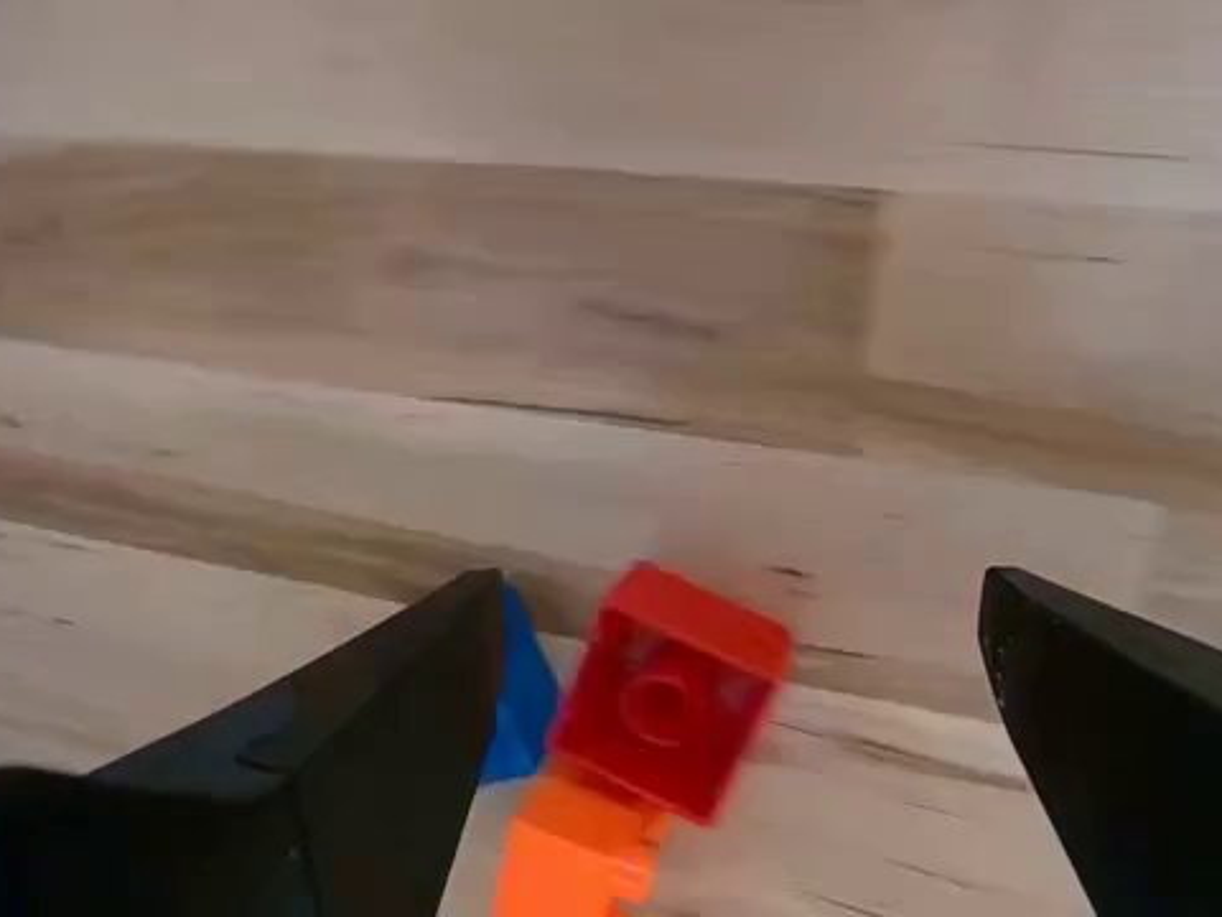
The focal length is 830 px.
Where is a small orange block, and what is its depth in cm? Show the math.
Position in the image: (589, 831)
Endpoints: (510, 837), (651, 874)
Size in pixels = √((651 − 510)² + (874 − 837)²) = 146 px
True size ≈ 2.5 cm
Distance = focal length × true size / size in pixels = 830 × 2.5 / 146 = 14.2 cm
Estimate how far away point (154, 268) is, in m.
0.174
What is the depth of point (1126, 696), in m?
0.077
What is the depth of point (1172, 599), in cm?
13.6
